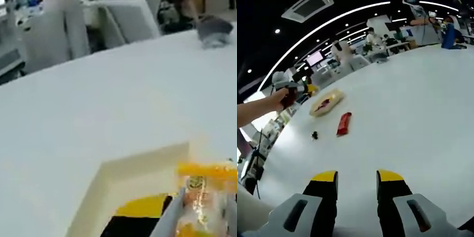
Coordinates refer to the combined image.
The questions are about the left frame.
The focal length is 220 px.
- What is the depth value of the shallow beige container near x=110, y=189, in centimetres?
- I'd say 29.2 centimetres.
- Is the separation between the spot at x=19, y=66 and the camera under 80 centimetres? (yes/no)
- No.
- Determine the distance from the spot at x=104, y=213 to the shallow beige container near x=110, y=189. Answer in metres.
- I get 0.040 metres.
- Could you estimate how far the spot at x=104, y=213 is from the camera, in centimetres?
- The depth is 26.0 centimetres.
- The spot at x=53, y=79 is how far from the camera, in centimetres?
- I'd say 68.0 centimetres.
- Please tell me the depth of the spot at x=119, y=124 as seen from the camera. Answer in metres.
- I'd say 0.428 metres.
